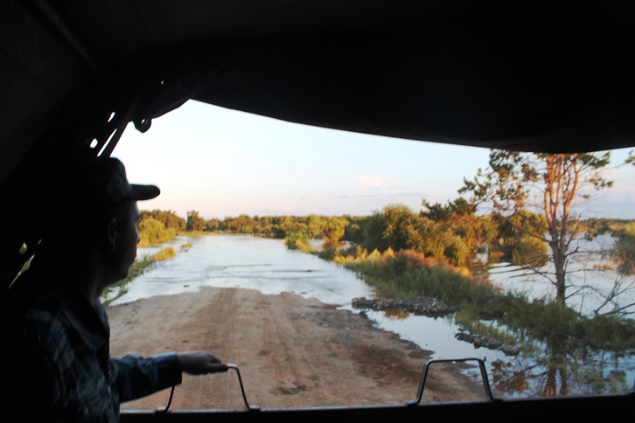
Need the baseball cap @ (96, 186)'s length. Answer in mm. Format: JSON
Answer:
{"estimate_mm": 222}
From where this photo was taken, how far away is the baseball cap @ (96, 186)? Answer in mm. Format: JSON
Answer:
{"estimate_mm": 1066}
